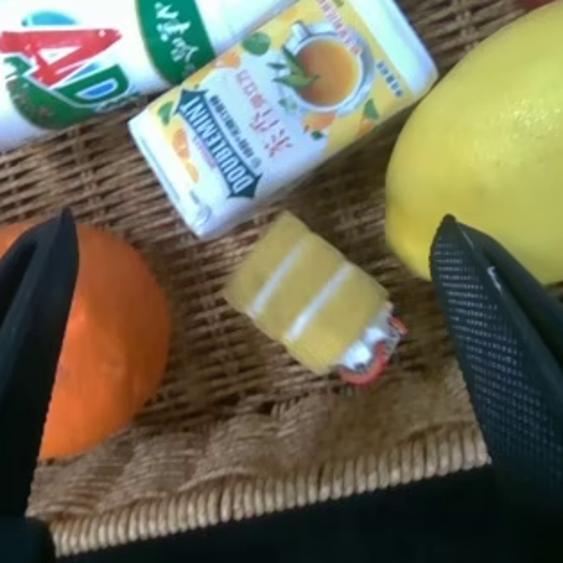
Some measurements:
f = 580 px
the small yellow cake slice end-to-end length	4 cm
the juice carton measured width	4 cm
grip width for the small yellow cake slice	3 cm
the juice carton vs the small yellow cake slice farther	The juice carton
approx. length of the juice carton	8 cm
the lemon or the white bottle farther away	The white bottle
